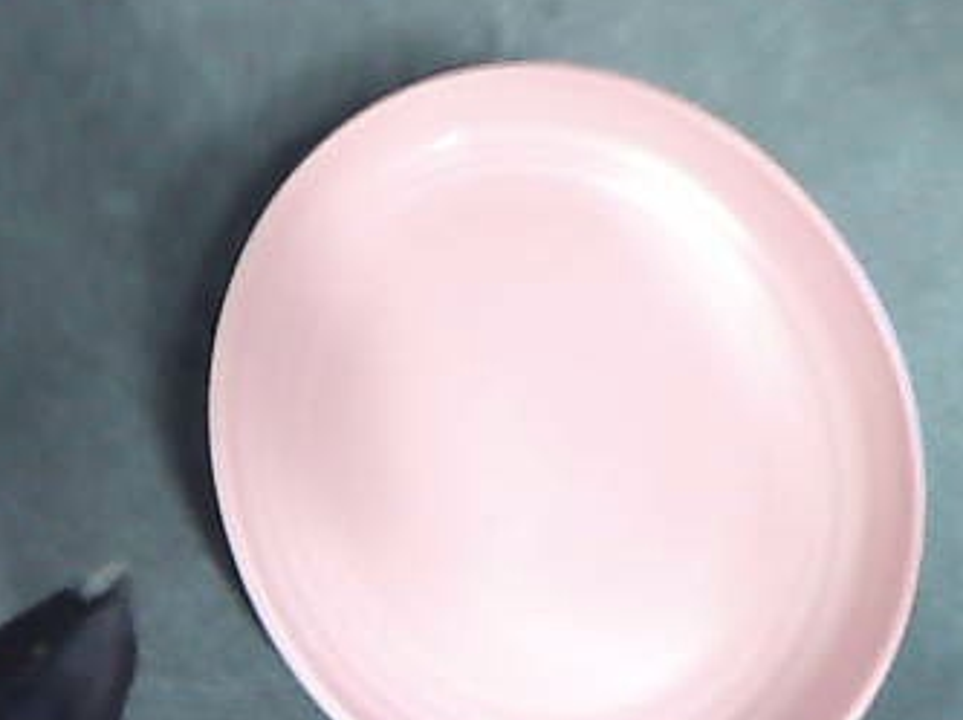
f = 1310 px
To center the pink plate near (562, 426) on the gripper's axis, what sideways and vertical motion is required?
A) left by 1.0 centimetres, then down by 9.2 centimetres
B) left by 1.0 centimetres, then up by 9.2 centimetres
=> A
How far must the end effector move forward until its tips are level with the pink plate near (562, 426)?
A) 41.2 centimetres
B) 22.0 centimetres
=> B
